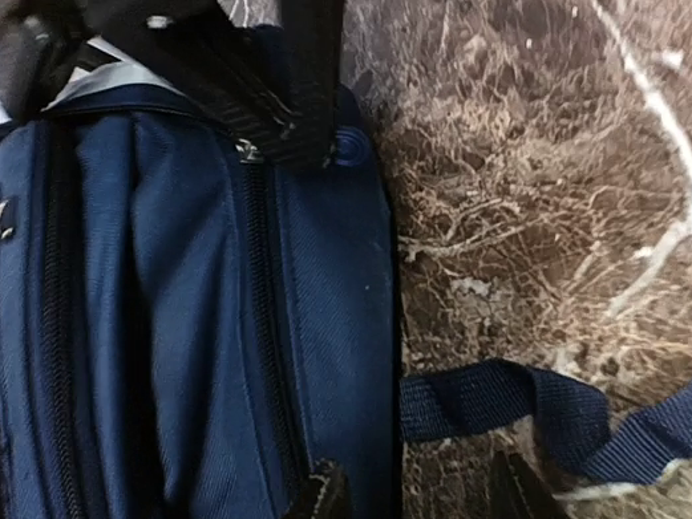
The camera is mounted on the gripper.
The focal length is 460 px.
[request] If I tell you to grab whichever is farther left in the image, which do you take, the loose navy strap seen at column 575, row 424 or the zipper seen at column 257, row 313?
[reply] The zipper
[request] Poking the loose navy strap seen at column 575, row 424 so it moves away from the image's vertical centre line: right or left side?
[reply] Left
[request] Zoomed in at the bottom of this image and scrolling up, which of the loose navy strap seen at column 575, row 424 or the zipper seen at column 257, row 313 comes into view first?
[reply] The loose navy strap
